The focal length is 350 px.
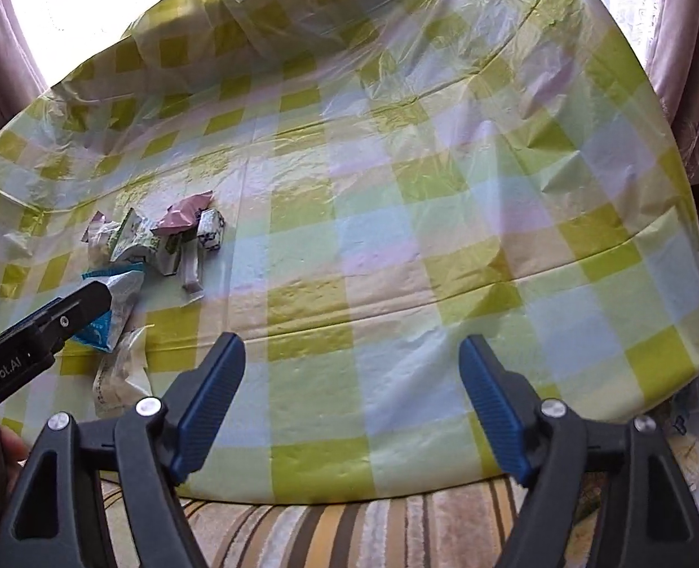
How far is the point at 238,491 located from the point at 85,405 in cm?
16.0

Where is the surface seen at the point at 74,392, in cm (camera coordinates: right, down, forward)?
(-23.9, 10.3, 22.2)

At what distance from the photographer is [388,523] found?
0.141 meters

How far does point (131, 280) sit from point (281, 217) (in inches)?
5.61

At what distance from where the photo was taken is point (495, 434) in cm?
8.0

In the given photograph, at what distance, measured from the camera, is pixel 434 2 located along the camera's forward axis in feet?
1.195

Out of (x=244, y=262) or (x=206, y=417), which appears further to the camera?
(x=244, y=262)

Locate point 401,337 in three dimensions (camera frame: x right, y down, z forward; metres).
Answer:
(0.032, 0.033, 0.210)

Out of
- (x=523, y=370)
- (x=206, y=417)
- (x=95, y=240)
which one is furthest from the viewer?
(x=95, y=240)

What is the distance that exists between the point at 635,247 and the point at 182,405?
292 millimetres

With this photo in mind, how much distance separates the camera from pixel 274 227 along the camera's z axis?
0.283 meters

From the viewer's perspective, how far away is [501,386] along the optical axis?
84 mm

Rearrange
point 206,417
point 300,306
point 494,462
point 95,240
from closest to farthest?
point 206,417, point 494,462, point 300,306, point 95,240

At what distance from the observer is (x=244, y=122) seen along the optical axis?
411 mm

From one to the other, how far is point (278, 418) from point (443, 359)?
10.3 cm

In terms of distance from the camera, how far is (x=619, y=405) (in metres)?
0.152

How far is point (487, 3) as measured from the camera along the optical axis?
29.6 cm

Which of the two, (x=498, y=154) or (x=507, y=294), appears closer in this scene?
(x=507, y=294)

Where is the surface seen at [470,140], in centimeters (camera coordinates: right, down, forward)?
(11.4, -13.2, 29.0)

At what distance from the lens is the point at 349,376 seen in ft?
0.663

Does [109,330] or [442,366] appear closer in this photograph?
[442,366]

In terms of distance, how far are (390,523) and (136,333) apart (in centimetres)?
21.6

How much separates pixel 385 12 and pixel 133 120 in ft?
1.518
